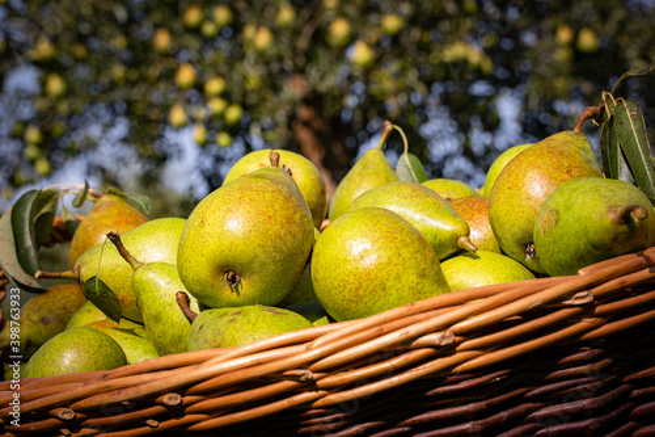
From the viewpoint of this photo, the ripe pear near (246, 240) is 37cm away.
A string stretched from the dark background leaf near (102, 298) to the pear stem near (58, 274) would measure 5cm.
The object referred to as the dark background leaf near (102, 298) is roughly 3cm long.
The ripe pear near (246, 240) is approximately 8cm in width.
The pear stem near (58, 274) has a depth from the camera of 44cm.
